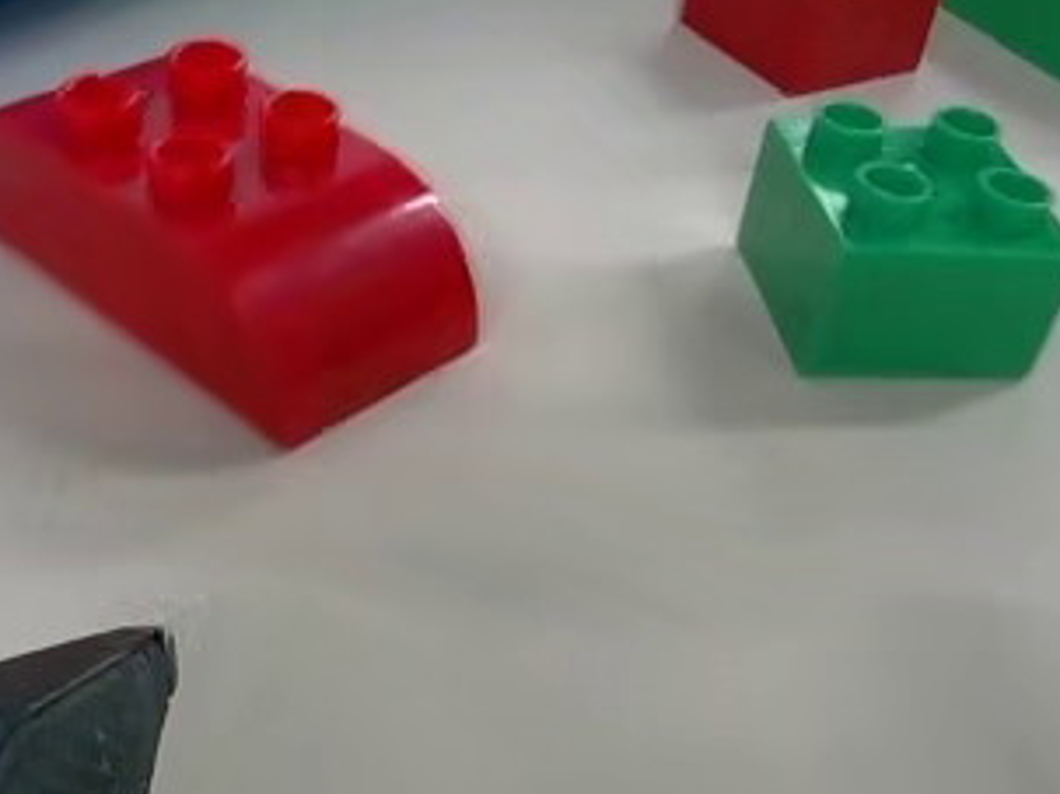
* **the long red block measured length (centimeters):** 5
* **camera-to-long red block distance (centimeters):** 14
* **width of the long red block in scene (centimeters):** 4
